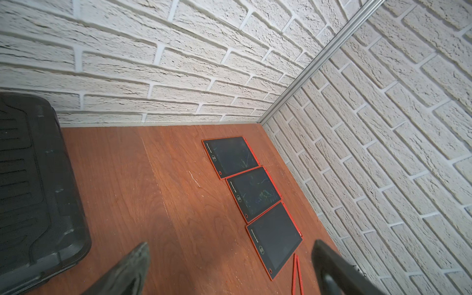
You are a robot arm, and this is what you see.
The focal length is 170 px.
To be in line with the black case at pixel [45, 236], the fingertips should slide 0.240 meters to the left.
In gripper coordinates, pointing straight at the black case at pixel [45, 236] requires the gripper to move down.
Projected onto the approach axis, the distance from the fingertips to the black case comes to 0.080 meters.
